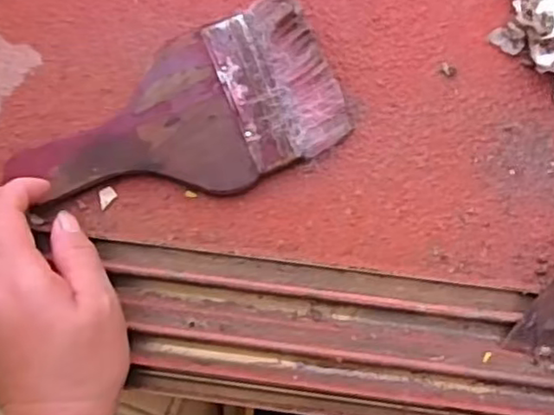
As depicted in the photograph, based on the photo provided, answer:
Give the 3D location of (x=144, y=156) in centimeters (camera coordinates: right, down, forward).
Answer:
(-7.5, -2.9, 37.3)

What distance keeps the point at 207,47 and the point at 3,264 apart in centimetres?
15.8

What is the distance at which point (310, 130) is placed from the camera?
365 mm

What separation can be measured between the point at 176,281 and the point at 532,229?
0.204 meters

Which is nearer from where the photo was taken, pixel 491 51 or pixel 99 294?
pixel 99 294

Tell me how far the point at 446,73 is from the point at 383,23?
0.046 m

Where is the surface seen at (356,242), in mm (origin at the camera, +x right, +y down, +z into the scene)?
(46, 20, 377)

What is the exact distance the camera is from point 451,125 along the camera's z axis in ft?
1.220

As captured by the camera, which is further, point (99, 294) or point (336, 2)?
point (336, 2)

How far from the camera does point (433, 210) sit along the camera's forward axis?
373 millimetres

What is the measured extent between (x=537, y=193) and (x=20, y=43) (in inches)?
12.31

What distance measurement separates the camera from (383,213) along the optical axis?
37.5 cm

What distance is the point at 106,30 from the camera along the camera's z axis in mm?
390

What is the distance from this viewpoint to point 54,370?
1.041 ft

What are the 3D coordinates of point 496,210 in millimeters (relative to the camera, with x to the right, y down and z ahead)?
(125, 2, 370)

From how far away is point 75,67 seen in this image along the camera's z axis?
0.390 metres

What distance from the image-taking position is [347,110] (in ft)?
1.232

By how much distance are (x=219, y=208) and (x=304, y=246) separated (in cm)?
5.4

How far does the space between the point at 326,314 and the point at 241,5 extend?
18.4 cm

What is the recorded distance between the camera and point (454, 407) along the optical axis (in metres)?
0.348
